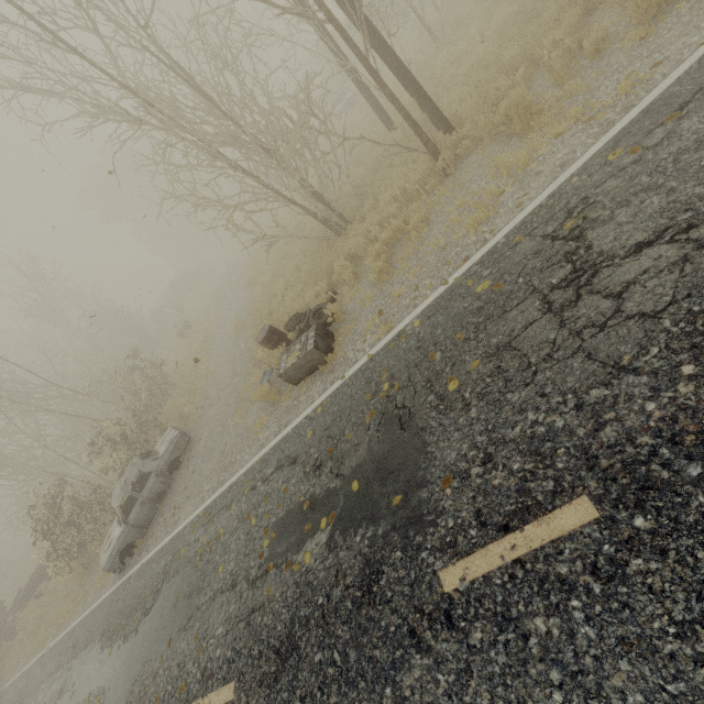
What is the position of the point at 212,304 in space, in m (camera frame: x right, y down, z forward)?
(-9.17, -3.15, 23.20)

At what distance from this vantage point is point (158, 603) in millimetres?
7344

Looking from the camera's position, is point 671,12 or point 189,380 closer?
point 671,12

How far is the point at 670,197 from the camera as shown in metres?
3.47

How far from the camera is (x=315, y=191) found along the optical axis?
31.8ft

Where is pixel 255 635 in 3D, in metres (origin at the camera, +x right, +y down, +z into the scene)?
(-1.29, 3.81, 4.73)

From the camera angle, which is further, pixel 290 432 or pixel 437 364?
pixel 290 432

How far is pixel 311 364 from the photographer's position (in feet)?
24.6

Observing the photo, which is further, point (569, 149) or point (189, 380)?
point (189, 380)

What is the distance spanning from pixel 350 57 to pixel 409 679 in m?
28.9

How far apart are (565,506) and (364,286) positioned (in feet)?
19.6

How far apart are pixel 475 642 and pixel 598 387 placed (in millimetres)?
2357

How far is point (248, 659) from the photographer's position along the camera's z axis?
4617 millimetres

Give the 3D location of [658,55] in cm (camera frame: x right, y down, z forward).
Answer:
(417, -403, 479)

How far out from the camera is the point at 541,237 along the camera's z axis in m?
4.50

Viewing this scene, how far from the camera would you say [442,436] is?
13.3ft

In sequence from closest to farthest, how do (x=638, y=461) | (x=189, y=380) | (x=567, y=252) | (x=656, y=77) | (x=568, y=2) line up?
1. (x=638, y=461)
2. (x=567, y=252)
3. (x=656, y=77)
4. (x=568, y=2)
5. (x=189, y=380)

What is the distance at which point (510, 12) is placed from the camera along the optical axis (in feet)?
27.7

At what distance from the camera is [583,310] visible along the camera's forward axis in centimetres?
354

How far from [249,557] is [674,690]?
17.4 feet

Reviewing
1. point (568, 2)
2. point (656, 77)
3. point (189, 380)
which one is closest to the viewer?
point (656, 77)

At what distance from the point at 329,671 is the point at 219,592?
3.03 metres

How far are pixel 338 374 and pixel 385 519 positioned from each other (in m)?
3.22
